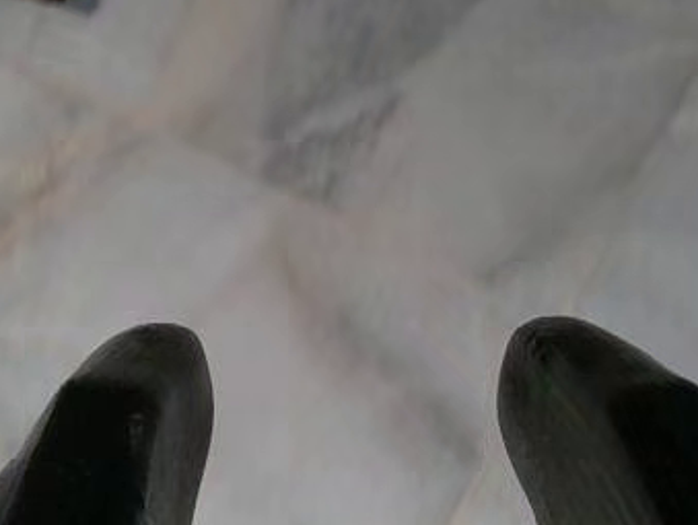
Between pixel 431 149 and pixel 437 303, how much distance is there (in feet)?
0.447

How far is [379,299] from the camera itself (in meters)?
0.715

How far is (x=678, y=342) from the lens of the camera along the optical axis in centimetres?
66.1

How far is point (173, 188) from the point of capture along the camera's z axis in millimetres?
790

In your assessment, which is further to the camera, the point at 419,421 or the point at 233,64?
the point at 233,64

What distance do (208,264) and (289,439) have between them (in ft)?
0.580

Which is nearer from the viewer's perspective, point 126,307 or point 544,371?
point 544,371

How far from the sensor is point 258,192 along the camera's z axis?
766mm

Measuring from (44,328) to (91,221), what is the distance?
11.3 centimetres

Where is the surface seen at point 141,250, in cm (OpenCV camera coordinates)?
(-19.9, -1.1, 78.4)

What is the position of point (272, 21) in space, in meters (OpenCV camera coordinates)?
(-0.074, -0.230, 0.806)

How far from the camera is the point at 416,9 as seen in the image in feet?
2.572

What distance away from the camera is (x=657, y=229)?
0.683 meters

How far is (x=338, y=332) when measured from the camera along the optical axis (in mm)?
719

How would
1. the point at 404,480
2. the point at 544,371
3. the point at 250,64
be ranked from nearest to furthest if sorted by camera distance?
the point at 544,371, the point at 404,480, the point at 250,64

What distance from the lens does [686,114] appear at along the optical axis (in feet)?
2.385

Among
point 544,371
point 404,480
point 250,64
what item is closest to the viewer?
point 544,371

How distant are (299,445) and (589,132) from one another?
1.184 feet

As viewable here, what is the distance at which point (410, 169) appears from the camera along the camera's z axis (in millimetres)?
734

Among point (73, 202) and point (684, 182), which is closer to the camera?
point (684, 182)

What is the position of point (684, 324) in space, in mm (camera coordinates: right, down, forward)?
(259, 49, 662)

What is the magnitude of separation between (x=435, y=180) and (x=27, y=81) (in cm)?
43.0

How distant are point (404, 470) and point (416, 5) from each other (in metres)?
0.421
